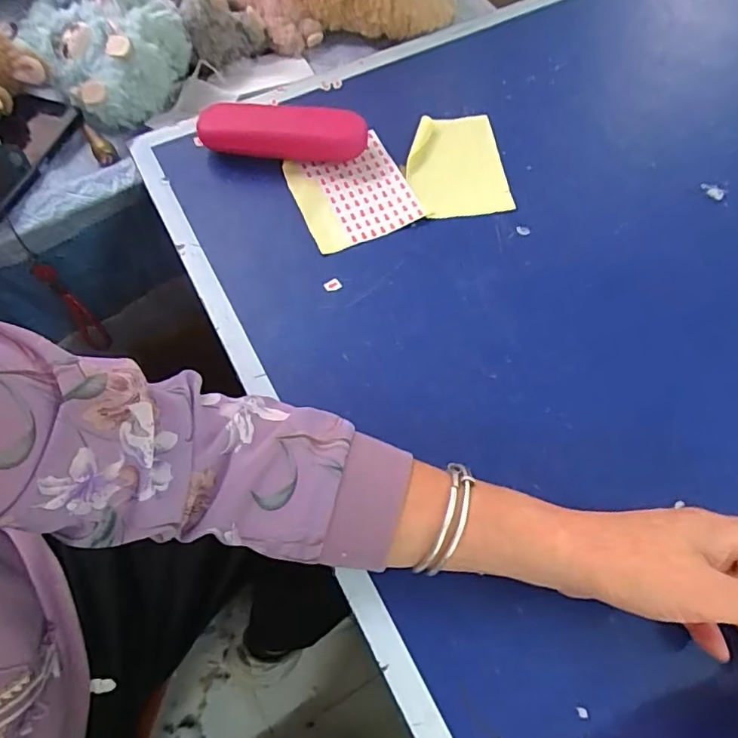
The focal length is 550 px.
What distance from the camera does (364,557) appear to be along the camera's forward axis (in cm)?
32.3

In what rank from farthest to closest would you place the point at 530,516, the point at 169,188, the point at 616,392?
the point at 169,188
the point at 616,392
the point at 530,516

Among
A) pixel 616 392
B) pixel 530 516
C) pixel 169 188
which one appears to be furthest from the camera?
pixel 169 188

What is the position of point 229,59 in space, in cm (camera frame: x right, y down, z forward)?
(-14.7, -32.6, 57.9)

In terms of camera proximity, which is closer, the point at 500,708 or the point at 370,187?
the point at 500,708

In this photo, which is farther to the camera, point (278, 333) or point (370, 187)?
point (370, 187)

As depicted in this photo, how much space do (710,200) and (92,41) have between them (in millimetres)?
599

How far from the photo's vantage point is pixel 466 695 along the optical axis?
327 mm

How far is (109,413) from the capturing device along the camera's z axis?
276 mm

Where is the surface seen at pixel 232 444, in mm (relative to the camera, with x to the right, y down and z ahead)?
(-79, 44, 320)

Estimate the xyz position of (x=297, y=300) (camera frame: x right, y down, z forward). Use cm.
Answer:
(-5.8, -5.6, 44.9)

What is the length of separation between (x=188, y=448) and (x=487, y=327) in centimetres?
24.7

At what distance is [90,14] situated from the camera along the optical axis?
0.537m

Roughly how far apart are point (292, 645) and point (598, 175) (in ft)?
2.151

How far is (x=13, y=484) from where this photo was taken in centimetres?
24.6

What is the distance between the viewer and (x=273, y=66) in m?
0.595

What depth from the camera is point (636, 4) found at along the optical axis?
624mm

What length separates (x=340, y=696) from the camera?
812 millimetres

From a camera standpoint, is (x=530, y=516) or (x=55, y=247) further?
(x=55, y=247)

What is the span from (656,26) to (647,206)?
27.3 centimetres

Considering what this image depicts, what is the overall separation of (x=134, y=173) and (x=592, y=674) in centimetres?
55.8

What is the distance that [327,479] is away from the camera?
1.022 feet

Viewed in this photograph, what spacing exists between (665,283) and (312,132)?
327mm
